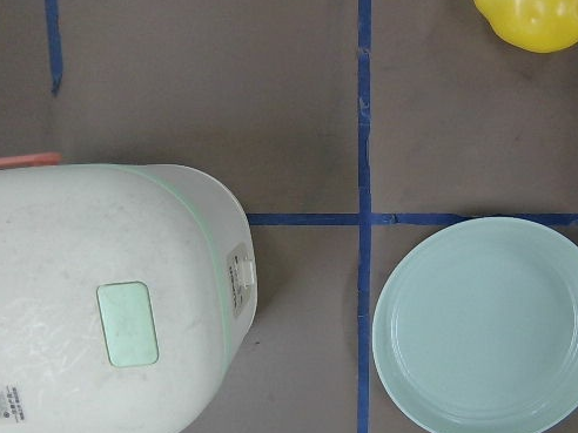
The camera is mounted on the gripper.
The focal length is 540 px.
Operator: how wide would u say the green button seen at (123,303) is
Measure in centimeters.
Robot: Around 2.6 centimeters across.
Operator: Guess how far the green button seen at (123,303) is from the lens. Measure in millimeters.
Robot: It's about 280 millimeters away.
